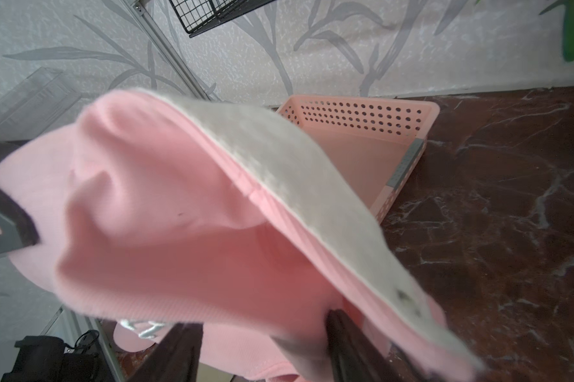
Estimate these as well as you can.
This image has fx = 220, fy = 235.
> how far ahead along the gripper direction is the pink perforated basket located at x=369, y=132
370 mm
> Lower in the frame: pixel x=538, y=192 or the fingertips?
the fingertips
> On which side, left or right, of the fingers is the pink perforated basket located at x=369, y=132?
right
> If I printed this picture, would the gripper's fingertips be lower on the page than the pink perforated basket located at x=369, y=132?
yes
